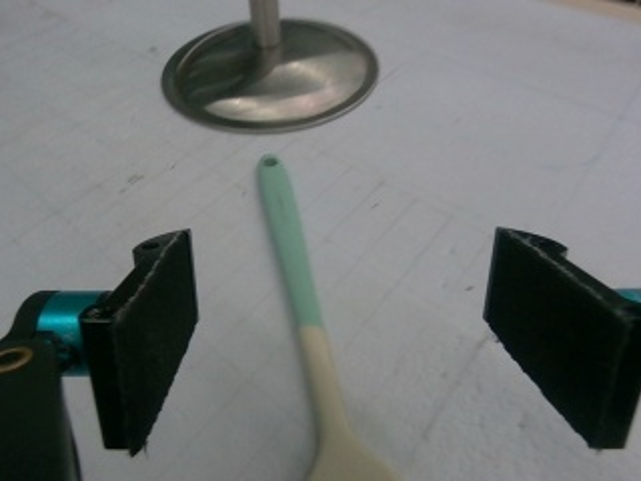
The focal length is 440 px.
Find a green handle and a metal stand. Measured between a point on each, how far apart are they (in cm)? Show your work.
Green handle: pixel (273, 181), depth ~ 22.6 cm
Metal stand: pixel (269, 75), depth ~ 27.5 cm
Gap in the image plane ~ 7.4 cm
Depth gap = 27.5 - 22.6 = 4.9 cm
Total distance = sqrt(gap in the image plane**2 + depth gap**2) = sqrt(7.4**2 + 4.9**2) = 8.9 cm
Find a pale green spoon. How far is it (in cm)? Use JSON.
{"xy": [335, 461], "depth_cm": 14.0}
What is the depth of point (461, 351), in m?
0.162
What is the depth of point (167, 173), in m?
0.235
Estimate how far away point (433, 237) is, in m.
0.198
